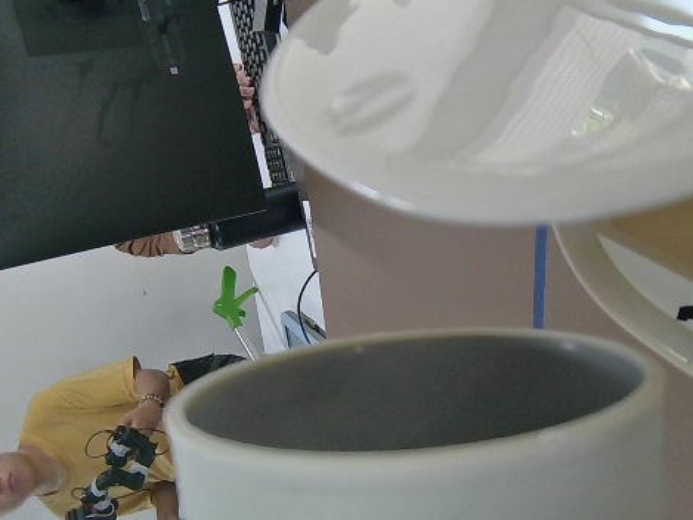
- Compare the depth of the surface at (x=551, y=294) and the surface at (x=368, y=517); which is closer to the camera?
1: the surface at (x=368, y=517)
2: the surface at (x=551, y=294)
- 1: the surface at (x=368, y=517)
- What's the range from the camera to the surface at (x=55, y=204)?
1: 489 millimetres
2: 744 millimetres
3: 1133 millimetres
4: 321 millimetres
- 2: 744 millimetres
- How far off is the surface at (x=404, y=417) from whoever took this picture?
1: 162 millimetres
2: 259 millimetres
- 1: 162 millimetres
- At what distance from the camera does the surface at (x=441, y=6) appear?
1: 68 millimetres
2: 121 millimetres
- 2: 121 millimetres
- In this picture, how far from the camera is the surface at (x=120, y=160)?
1: 362 millimetres
2: 773 millimetres
3: 3521 millimetres
4: 1650 millimetres
- 2: 773 millimetres
- The surface at (x=551, y=294) and the surface at (x=55, y=204): distance?
1: 262 millimetres
2: 544 millimetres
3: 1128 millimetres
- 2: 544 millimetres
